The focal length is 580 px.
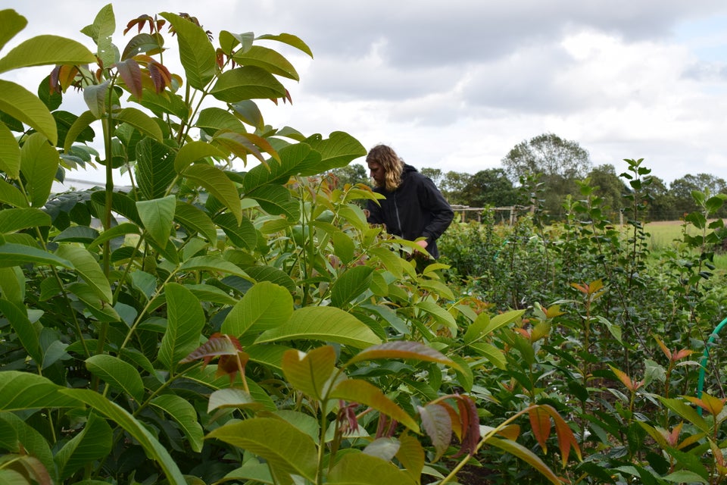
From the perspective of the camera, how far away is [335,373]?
21.8 inches

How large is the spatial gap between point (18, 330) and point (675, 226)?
1277cm

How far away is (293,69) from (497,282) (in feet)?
19.7

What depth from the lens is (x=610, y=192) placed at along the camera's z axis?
43844 millimetres

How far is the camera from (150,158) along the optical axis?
0.97 m

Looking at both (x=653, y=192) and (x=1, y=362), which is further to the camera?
(x=653, y=192)

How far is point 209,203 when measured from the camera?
1115 mm

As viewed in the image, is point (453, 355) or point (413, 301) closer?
point (453, 355)

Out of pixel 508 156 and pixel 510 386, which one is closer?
pixel 510 386

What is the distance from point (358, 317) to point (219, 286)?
0.94 feet

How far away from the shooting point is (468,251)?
10008 millimetres

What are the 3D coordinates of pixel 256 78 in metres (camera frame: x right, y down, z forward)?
(-0.19, -0.29, 1.03)

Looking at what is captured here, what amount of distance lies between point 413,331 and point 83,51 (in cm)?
122

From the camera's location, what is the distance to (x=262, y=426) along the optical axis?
52 centimetres

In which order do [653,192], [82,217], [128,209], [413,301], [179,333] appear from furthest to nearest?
[653,192], [413,301], [82,217], [128,209], [179,333]

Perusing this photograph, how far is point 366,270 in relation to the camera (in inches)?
41.7

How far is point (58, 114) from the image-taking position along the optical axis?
3.93ft

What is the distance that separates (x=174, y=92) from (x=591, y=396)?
1.72 metres

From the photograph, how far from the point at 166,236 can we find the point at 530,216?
6937mm

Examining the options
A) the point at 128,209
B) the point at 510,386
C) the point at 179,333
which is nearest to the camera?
the point at 179,333

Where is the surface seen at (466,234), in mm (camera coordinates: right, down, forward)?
(1966, -151, 11086)

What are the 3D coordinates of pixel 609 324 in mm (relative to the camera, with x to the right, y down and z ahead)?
(849, 284, 2014)

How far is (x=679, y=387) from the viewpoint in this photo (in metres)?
2.81
